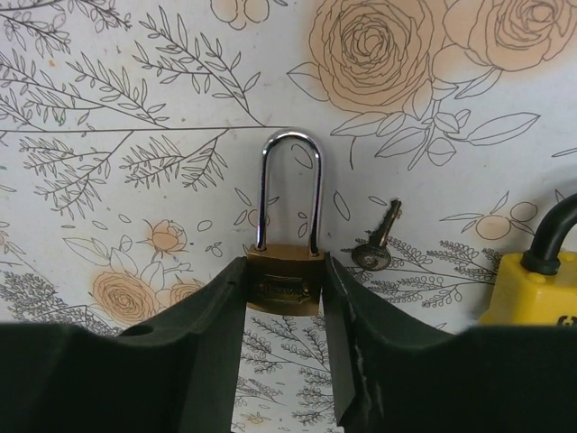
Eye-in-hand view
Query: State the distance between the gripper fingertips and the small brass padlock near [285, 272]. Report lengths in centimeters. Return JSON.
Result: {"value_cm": 0.6}
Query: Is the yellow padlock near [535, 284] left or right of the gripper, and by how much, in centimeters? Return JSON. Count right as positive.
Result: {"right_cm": 8.0}
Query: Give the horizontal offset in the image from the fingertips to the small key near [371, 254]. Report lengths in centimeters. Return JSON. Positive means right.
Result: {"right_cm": 3.5}
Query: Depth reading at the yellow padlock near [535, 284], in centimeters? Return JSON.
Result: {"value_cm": 11.1}
